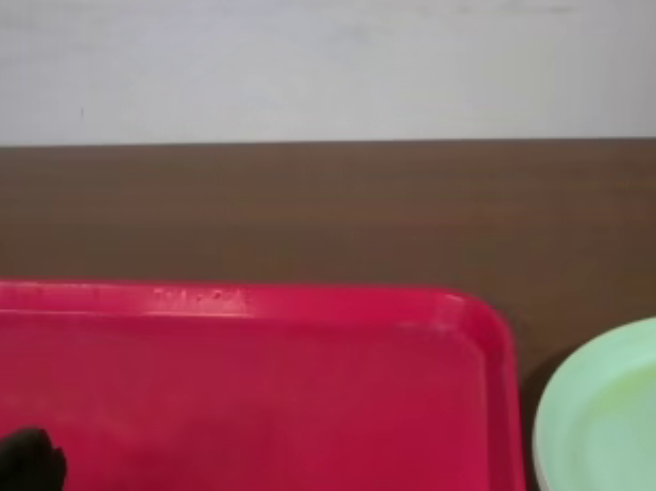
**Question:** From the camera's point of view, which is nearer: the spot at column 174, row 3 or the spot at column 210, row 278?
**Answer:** spot at column 210, row 278

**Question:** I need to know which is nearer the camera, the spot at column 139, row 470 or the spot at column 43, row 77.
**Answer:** spot at column 139, row 470

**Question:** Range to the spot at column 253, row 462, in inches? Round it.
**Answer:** 12

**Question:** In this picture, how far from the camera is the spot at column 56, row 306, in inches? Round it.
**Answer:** 17

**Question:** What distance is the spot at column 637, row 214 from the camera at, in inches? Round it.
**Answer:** 19

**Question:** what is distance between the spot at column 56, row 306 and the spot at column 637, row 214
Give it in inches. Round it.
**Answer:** 15

